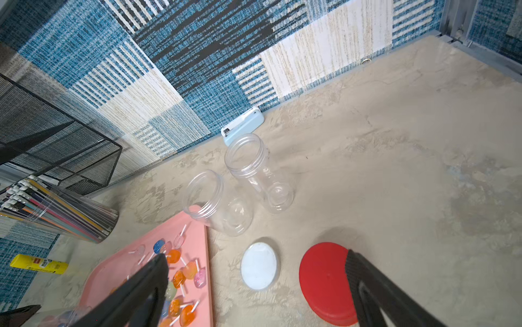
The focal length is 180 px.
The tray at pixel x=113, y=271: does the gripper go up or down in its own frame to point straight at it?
It's down.
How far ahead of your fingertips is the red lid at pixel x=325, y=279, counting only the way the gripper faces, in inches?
That'd be 2.2in.
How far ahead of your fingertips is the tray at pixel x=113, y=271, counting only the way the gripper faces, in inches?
That'd be 7.1in.
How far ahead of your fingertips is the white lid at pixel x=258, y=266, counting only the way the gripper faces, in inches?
That'd be 3.9in.
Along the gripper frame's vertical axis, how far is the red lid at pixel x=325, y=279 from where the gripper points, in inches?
It's 3.9in down.
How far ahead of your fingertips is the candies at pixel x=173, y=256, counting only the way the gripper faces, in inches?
That'd be 6.2in.
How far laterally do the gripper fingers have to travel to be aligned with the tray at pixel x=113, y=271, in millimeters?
It's 302mm left.
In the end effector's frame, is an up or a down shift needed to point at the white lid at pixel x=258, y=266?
It's down.
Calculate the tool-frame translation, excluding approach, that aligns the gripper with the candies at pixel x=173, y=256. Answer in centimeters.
Move the gripper 15.2cm left and 19.8cm down.
